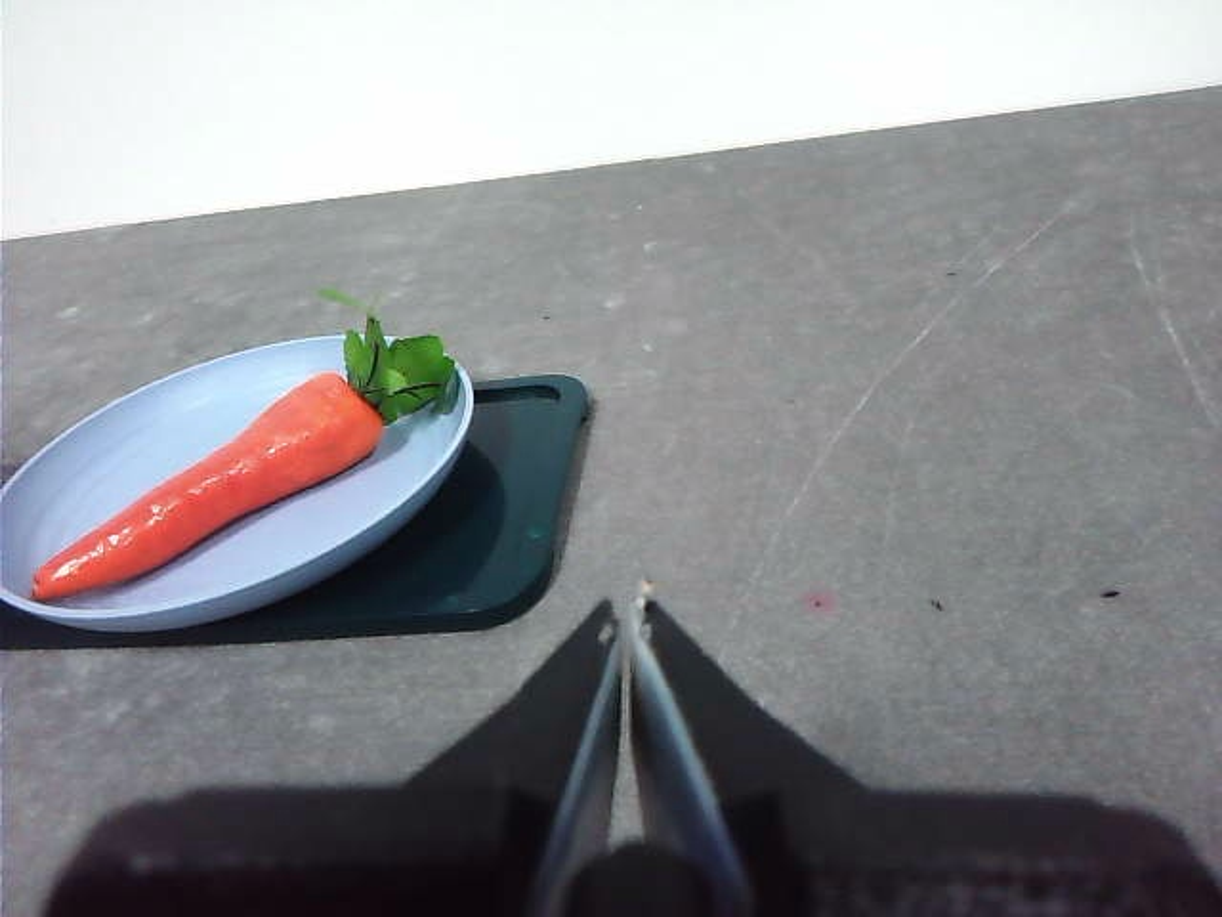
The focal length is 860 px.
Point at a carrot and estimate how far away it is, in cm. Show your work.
Pixel: (319, 428)
Opposite edges: (104, 586), (431, 338)
Size in pixels = sqrt((431 - 104)^2 + (586 - 338)^2) = 410 px
True size: about 15.9 cm
Distance = focal length * true size / size in pixels = 860 * 15.9 / 410 = 33.4 cm
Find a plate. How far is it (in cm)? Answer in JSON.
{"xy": [172, 421], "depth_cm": 40.9}
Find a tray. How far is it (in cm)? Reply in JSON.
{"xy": [468, 564], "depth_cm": 31.6}
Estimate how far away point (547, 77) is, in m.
0.682
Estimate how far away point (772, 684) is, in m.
0.259
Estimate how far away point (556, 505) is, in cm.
33.4
